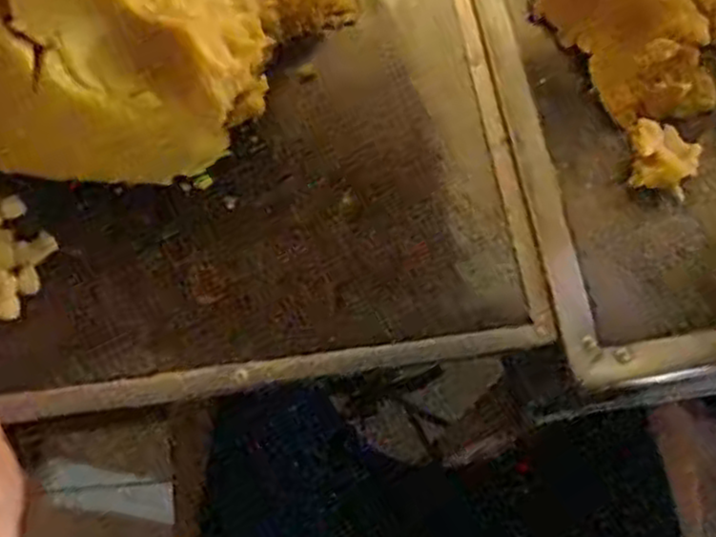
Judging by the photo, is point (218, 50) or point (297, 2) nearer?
point (218, 50)

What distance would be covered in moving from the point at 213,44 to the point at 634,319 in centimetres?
30.5

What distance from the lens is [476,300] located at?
47.0 centimetres

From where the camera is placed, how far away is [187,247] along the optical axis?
18.94 inches

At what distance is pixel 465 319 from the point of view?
0.469 m

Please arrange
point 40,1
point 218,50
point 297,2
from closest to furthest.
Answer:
point 40,1, point 218,50, point 297,2

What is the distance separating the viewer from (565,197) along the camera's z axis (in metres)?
0.482

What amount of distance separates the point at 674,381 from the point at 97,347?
34.4cm

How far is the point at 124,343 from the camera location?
1.519 feet

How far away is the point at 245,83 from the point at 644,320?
11.29 inches

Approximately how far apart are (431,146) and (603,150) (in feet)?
0.381

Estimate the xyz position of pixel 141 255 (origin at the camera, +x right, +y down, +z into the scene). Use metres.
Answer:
(-0.133, -0.010, 0.477)

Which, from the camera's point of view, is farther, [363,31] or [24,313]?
[363,31]

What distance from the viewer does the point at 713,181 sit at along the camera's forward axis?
48.7cm

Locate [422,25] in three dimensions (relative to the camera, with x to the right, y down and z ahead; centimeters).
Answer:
(4.8, -17.9, 53.7)

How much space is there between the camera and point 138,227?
47.9 cm

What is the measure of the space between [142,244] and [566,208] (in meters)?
0.272

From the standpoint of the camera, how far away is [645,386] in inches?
17.45

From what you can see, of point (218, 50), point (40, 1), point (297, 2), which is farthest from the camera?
point (297, 2)

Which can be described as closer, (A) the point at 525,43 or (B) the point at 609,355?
(B) the point at 609,355

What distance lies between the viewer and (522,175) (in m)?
0.489

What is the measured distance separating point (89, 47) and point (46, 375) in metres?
0.187

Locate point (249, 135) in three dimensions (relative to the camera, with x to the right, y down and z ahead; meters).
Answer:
(-0.070, -0.088, 0.495)
